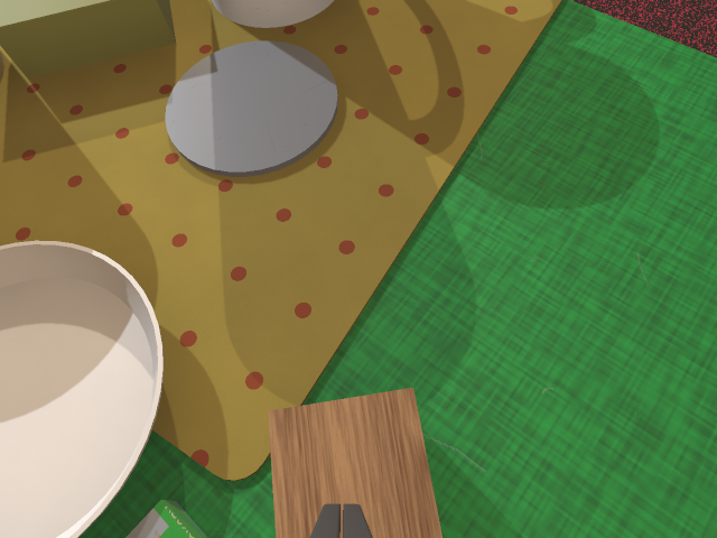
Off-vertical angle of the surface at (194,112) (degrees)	90°
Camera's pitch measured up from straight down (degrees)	27°
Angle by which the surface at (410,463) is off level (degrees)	0°
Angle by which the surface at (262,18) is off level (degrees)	88°
